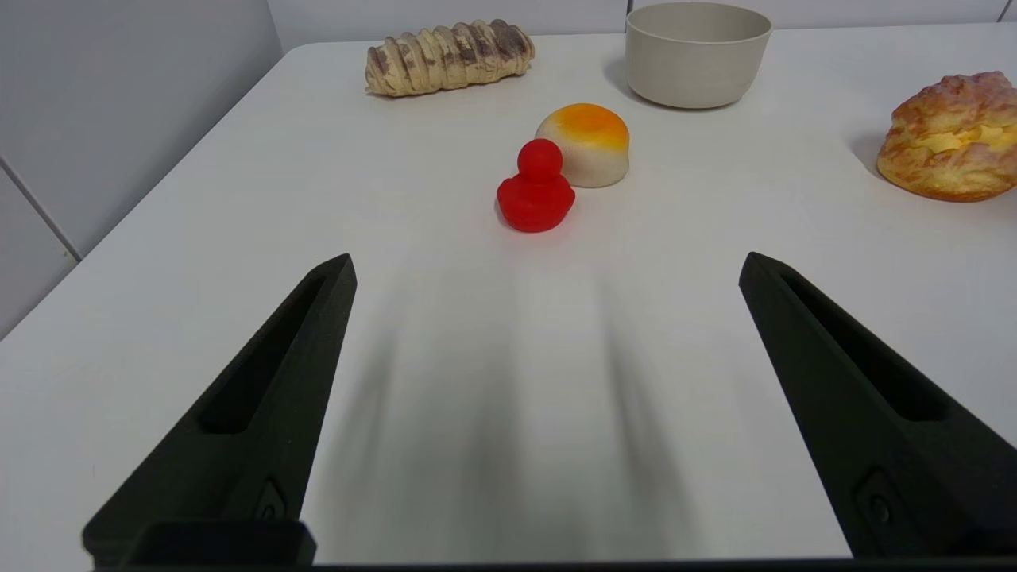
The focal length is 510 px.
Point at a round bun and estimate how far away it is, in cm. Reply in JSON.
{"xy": [948, 153], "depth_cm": 29.8}
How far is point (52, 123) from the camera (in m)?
0.289
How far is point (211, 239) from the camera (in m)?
0.309
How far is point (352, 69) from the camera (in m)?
0.522
